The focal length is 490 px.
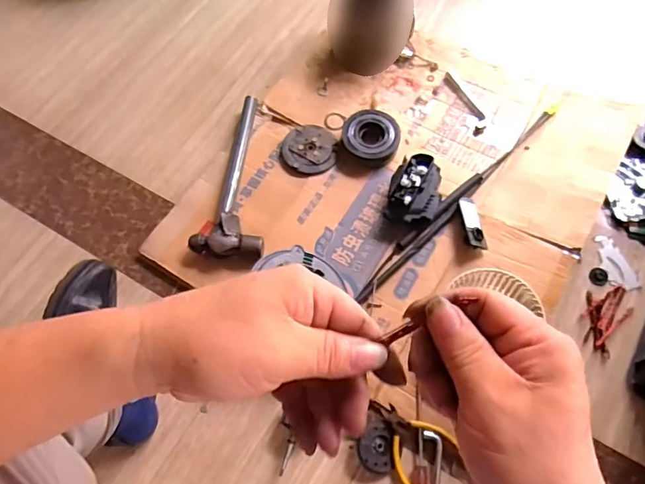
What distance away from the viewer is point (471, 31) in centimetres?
106.7

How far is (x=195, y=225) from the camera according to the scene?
0.853 metres

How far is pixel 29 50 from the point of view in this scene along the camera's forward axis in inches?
43.24

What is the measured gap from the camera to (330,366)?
24.7 cm

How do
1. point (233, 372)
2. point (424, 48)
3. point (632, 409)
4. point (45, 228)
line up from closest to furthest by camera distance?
1. point (233, 372)
2. point (632, 409)
3. point (45, 228)
4. point (424, 48)

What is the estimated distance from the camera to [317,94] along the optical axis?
0.987 metres

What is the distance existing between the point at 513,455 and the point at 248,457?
577mm

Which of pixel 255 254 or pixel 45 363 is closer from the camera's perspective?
pixel 45 363

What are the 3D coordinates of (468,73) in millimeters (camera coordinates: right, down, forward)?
(293, -339, 994)

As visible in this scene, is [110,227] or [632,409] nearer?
[632,409]

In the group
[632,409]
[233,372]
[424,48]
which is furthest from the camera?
[424,48]

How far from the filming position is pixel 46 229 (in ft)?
2.907

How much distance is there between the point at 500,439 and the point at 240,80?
94.0cm

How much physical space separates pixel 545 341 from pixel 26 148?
3.418 feet

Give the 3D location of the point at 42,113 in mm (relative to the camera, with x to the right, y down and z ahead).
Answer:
(-571, -263, 1006)

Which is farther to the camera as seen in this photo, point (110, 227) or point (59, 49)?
point (59, 49)

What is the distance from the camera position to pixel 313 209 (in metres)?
0.870

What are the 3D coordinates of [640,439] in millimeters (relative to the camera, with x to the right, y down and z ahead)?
(460, 286, 716)

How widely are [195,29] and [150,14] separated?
12.3cm

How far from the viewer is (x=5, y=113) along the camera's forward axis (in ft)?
3.321

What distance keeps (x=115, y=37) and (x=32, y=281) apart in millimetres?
573

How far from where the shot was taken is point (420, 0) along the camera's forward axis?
43.72 inches

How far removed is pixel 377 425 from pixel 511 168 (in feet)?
1.663
